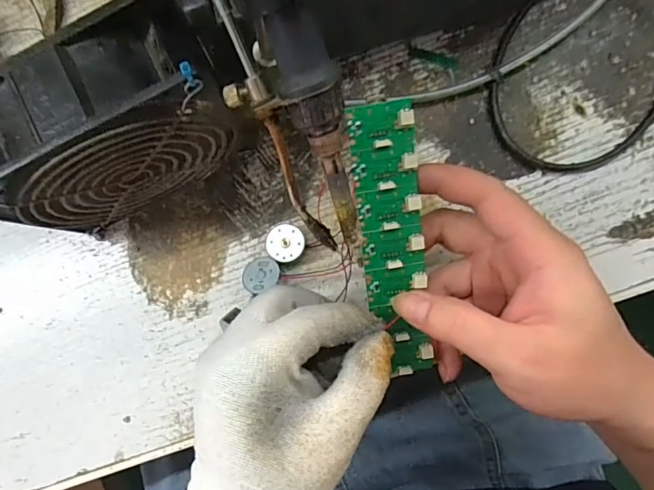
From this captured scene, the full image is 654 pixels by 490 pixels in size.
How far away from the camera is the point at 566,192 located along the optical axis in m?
0.294

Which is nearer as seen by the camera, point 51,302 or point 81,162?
point 81,162

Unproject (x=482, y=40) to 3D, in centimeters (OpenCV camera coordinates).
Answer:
(9.0, -12.0, 30.2)

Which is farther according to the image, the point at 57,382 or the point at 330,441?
the point at 57,382

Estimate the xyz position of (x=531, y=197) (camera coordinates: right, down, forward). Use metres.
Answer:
(0.119, -0.026, 0.294)

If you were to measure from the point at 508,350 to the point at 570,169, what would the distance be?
0.462ft

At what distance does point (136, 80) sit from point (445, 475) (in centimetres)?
36.4

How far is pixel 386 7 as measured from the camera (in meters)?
0.300

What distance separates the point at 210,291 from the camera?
288mm

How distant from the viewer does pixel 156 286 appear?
28.7cm

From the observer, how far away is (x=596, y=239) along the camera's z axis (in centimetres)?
29.1

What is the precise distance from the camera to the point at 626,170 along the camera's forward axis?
29.4 cm

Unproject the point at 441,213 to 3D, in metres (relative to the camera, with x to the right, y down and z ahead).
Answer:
(0.059, -0.016, 0.254)

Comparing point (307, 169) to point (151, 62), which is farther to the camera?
point (307, 169)

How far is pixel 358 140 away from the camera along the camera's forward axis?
0.230m

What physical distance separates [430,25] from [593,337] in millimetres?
204

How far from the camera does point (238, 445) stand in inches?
7.41

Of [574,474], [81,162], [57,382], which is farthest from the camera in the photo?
[574,474]

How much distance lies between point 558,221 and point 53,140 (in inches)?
10.65

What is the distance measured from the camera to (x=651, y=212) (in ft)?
0.957

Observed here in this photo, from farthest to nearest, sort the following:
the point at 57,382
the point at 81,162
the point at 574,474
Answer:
the point at 574,474 > the point at 57,382 > the point at 81,162

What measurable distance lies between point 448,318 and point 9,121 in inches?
8.04

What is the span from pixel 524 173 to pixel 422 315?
12.7cm
